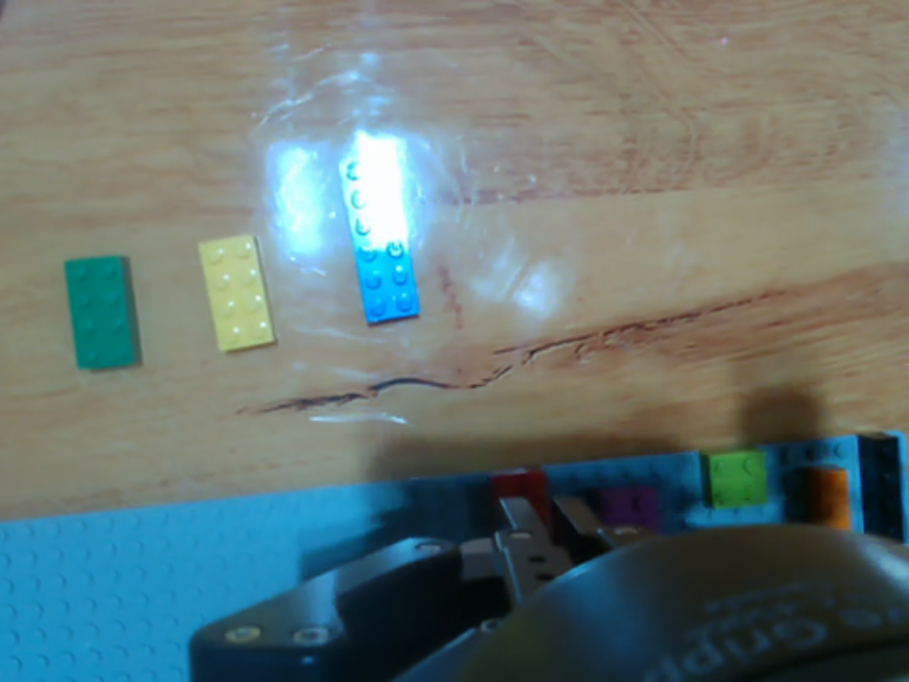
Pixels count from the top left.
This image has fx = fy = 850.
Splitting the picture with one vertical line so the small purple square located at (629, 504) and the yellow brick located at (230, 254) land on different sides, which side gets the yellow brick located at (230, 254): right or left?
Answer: left
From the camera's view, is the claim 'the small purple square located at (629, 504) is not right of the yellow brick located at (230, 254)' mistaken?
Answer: yes
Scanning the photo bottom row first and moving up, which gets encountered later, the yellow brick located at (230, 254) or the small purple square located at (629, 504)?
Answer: the yellow brick
